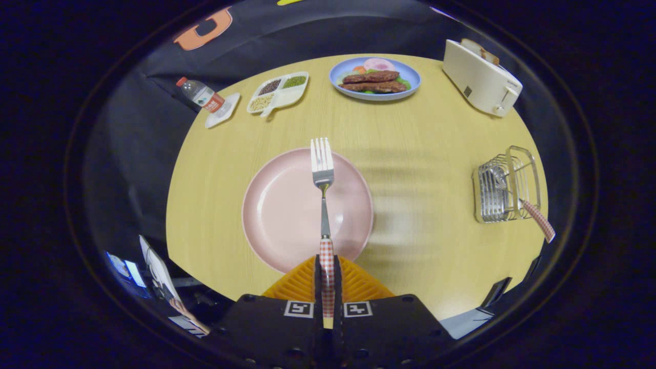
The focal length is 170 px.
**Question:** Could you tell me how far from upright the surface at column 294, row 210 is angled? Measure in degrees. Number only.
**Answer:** 88

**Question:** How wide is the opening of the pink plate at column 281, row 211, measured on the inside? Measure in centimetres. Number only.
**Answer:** 19.0

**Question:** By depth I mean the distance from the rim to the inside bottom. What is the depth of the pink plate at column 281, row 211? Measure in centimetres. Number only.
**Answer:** 2.2

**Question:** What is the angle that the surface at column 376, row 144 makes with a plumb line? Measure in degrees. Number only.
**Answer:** 90

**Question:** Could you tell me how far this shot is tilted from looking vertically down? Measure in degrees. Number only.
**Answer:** 19

